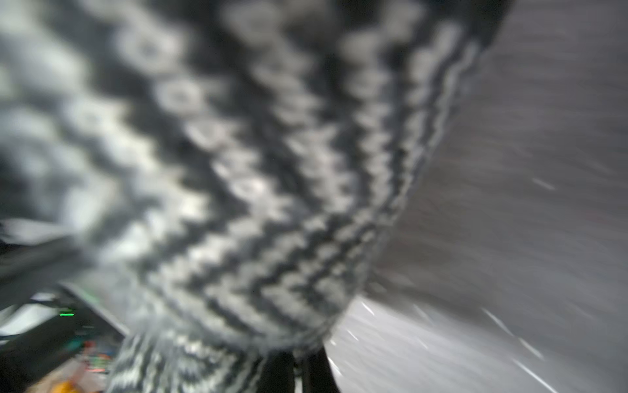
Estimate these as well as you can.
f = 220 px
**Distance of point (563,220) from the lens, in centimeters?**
About 6.6 centimeters

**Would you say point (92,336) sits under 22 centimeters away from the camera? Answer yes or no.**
No

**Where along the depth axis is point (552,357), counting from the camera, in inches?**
About 3.1 inches

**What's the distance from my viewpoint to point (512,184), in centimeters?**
About 6.9 centimeters

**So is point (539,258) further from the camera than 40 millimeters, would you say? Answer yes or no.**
Yes

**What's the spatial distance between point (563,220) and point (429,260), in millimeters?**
About 39 millimeters

